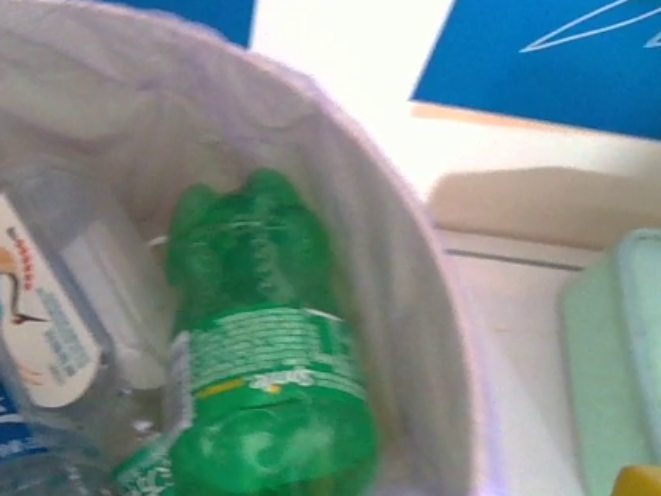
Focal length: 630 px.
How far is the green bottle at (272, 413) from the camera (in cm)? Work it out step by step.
Real size ≈ 5.4 cm
Edge pixels: (171, 428), (365, 401)
Size in pixels = sqrt((365 - 171)^2 + (428 - 401)^2) = 196 px
Depth = focal length * real size / size in pixels = 630 * 5.4 / 196 = 17.4 cm
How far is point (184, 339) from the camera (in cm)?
18.6
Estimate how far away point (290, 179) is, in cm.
21.8
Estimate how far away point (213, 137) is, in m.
0.235
